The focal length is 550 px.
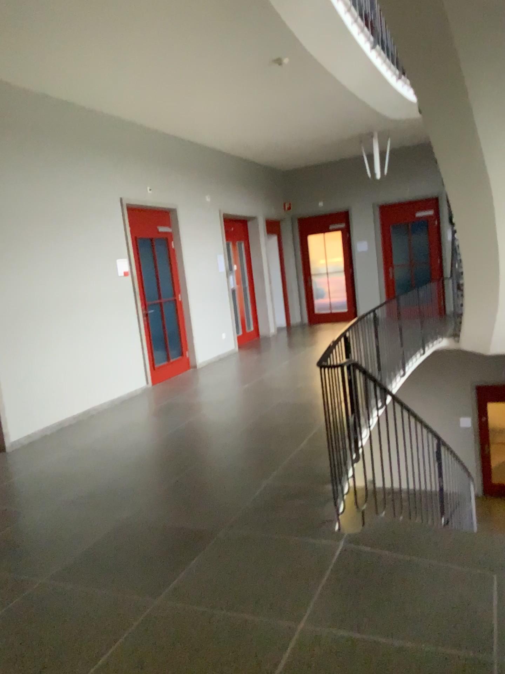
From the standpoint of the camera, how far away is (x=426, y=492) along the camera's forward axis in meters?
4.08

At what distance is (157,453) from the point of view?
4.56m

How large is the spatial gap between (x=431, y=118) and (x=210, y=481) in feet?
10.1

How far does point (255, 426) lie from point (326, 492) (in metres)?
1.57

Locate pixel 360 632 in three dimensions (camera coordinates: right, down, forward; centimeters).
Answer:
(42, 116, 212)

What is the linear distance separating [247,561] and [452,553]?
981 millimetres

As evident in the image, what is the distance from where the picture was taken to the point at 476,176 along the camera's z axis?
4332 millimetres

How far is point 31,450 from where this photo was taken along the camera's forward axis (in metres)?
4.99

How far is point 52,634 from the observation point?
7.59 feet

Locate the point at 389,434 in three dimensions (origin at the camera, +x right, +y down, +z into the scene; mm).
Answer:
(887, 673, 3557)

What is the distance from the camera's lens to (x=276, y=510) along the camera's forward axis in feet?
10.8

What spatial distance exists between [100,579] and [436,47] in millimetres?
3591

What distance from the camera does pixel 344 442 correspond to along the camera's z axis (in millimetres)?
3605

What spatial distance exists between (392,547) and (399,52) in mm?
2996

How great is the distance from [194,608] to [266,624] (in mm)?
339

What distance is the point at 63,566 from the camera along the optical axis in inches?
113

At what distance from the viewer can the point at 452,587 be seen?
92.5 inches

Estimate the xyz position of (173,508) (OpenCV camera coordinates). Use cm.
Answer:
(-49, 112, 346)
